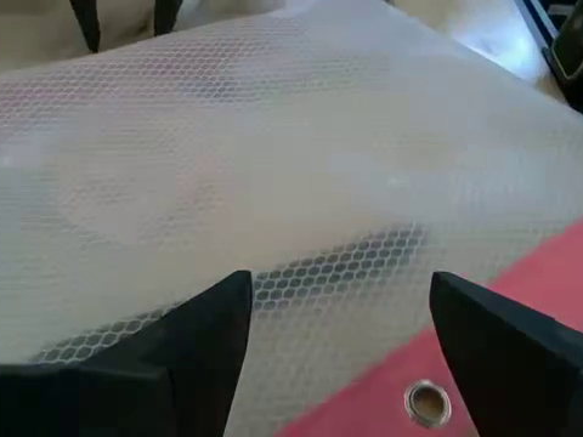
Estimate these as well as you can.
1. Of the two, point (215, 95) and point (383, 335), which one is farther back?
Point (215, 95)
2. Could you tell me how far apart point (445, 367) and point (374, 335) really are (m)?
0.026 m
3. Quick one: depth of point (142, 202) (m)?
0.187 m
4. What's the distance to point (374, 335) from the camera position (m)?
0.145 m
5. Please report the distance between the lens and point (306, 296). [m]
0.155 m
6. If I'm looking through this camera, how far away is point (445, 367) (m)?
0.132 m
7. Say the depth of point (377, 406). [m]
0.124 m
